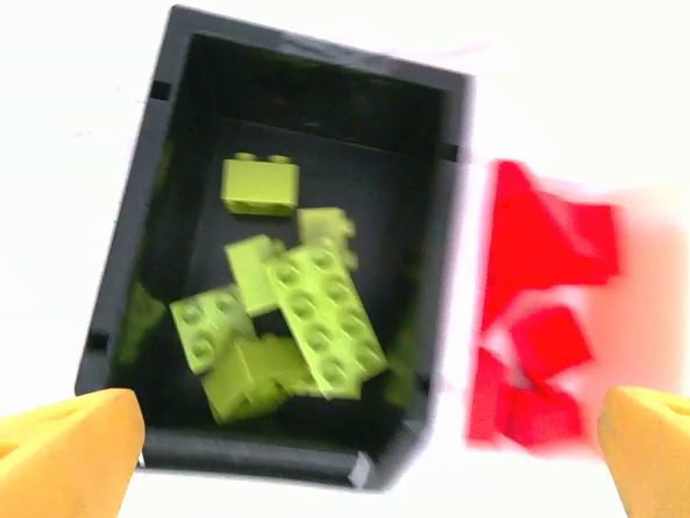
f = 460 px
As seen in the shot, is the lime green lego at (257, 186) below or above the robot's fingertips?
In the shot, the lime green lego at (257, 186) is above the robot's fingertips.

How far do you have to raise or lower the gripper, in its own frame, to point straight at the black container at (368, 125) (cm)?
It's 2.4 centimetres up in the gripper's frame.

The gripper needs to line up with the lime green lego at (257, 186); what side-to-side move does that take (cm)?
Something like 5.0 centimetres to the left.

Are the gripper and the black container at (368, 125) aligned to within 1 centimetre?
no

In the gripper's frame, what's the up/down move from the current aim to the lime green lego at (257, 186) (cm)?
Roughly 0.3 centimetres up.

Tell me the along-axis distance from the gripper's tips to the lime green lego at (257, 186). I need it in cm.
13.0 centimetres in the pointing direction.

